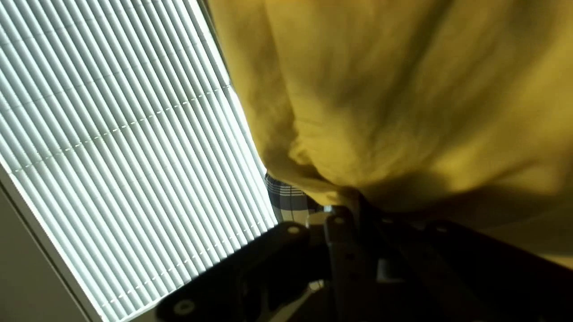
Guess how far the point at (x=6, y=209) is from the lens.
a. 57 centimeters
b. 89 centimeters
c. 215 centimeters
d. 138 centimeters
d.
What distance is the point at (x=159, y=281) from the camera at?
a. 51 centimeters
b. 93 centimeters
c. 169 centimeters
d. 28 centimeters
c.
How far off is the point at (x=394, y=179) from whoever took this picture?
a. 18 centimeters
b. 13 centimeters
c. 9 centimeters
b.
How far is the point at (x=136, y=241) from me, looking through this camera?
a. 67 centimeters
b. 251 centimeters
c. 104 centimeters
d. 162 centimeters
d.
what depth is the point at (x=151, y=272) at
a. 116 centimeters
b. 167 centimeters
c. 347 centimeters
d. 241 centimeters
b.
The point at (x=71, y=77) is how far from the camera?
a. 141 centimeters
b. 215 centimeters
a.
